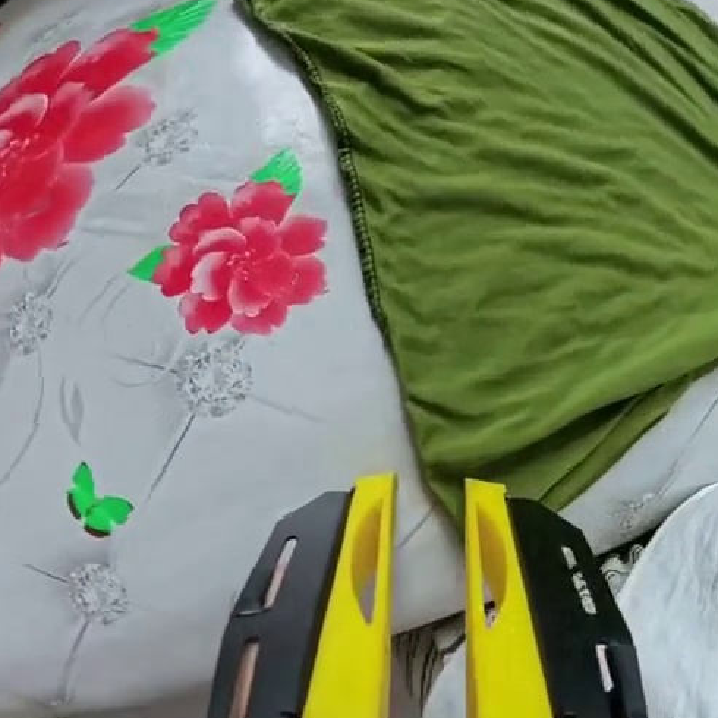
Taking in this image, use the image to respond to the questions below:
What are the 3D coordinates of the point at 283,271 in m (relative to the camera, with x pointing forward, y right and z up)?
(0.188, -0.034, 0.040)

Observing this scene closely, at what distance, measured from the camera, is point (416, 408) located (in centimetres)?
17.6

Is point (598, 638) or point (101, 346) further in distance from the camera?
point (101, 346)

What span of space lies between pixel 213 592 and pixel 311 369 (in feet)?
0.353

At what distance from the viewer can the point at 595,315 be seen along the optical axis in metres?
0.187

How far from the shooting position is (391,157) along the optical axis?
200 mm

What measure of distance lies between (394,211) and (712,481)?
234 millimetres

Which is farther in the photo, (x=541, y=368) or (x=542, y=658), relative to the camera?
(x=541, y=368)

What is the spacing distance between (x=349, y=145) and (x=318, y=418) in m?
0.134

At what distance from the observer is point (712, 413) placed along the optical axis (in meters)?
0.184

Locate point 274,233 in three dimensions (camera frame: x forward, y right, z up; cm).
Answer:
(19.2, -3.9, 5.8)

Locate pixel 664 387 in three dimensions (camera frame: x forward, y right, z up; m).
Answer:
(0.182, 0.160, -0.006)

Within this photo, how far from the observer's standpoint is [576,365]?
0.181 meters

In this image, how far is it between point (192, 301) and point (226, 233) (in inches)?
1.36

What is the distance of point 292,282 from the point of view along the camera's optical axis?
18.7 cm

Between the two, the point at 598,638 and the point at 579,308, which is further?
the point at 579,308

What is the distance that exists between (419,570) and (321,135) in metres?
0.218

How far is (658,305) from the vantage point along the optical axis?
0.191 m

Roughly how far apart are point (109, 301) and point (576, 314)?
0.731 ft

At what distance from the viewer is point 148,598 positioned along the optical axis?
157 millimetres

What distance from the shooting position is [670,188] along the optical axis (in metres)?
0.211
